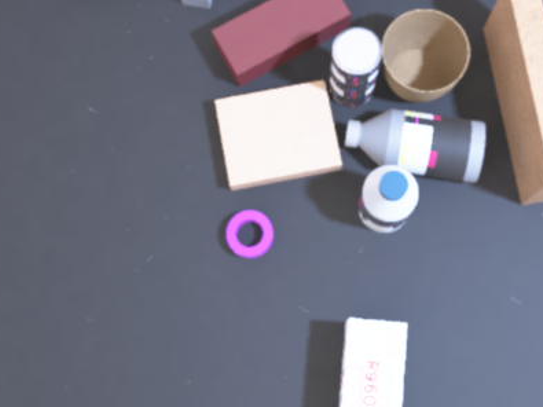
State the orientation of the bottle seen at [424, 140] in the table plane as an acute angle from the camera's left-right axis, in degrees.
9 degrees
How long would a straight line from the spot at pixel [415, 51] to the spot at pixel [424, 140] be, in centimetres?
14 centimetres
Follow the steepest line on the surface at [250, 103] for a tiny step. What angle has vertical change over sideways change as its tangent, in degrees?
0 degrees
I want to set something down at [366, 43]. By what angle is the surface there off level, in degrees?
1 degree
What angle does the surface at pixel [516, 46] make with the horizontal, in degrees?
88 degrees
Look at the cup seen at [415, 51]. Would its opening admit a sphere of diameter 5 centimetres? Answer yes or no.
yes
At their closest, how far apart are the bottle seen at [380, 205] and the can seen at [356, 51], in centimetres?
9 centimetres
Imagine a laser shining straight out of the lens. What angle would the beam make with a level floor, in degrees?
80 degrees
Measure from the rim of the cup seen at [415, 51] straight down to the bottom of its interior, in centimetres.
9 centimetres
